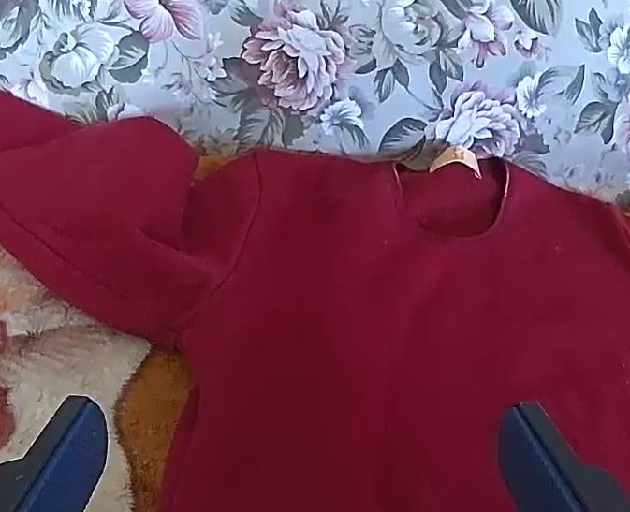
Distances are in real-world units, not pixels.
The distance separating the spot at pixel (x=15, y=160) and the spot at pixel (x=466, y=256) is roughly 335 mm.
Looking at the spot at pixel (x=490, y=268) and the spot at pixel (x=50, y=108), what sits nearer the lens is the spot at pixel (x=490, y=268).
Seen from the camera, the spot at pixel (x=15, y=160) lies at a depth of 388 mm.
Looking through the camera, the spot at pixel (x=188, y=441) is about 255 mm away.
